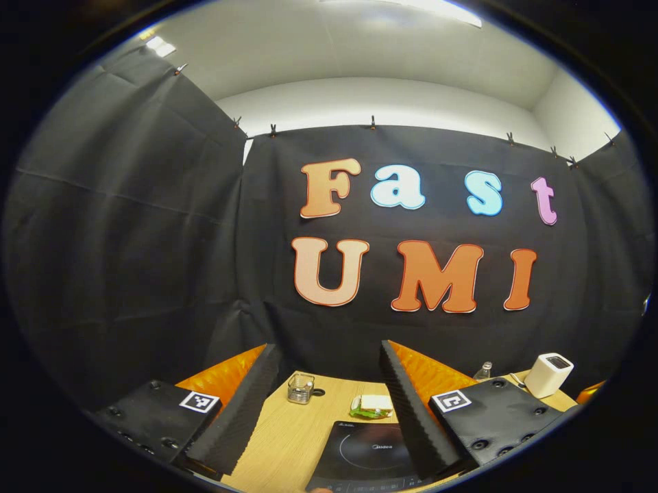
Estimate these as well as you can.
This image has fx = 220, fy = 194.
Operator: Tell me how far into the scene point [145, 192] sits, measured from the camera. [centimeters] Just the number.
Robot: 48.1
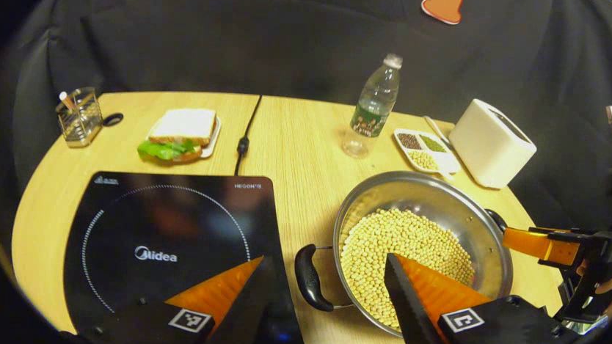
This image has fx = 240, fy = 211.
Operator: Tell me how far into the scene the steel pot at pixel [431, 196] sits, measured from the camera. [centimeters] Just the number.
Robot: 32.8
